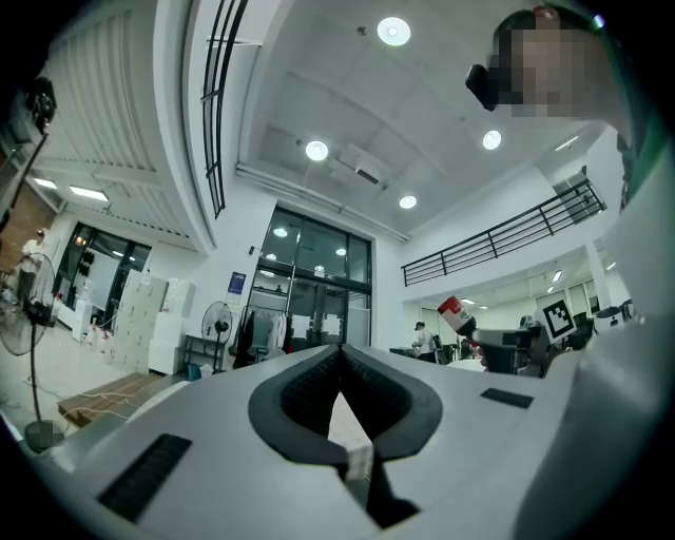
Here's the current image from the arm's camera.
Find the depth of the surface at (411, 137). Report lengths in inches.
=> 143 in
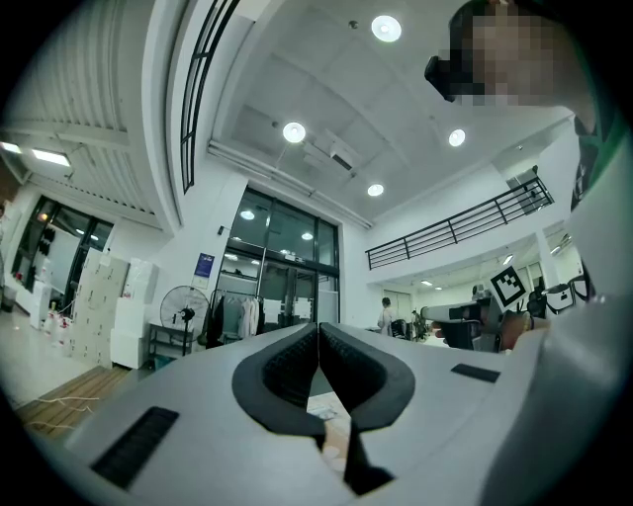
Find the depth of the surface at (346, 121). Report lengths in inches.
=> 140 in
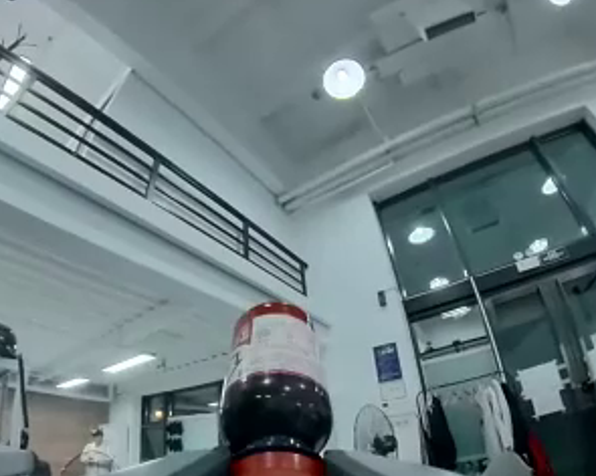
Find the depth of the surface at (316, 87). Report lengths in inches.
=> 195 in
